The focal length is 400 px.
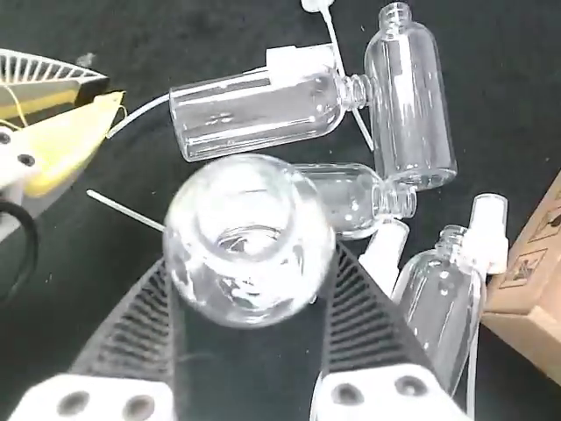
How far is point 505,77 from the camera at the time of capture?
0.26 m

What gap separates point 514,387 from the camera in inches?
8.50

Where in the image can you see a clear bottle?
(250,231)

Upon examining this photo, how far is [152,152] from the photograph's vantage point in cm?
24.2

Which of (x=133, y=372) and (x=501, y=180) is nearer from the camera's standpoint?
(x=133, y=372)

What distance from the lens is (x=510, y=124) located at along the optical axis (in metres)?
0.25

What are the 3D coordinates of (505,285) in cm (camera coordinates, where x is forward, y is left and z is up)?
(21.9, -12.6, -4.4)

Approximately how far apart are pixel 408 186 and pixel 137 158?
15.9 cm

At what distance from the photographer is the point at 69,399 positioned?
0.08m

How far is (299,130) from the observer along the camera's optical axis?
0.23 m

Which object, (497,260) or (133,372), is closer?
(133,372)

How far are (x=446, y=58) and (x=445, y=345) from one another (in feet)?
0.60

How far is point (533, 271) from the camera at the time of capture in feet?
0.66

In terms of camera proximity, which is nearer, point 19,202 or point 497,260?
point 19,202

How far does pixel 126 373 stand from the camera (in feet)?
0.28

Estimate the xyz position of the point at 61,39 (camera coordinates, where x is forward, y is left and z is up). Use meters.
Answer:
(0.263, 0.141, 0.110)

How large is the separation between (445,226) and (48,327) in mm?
231

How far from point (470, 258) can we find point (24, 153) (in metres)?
0.21
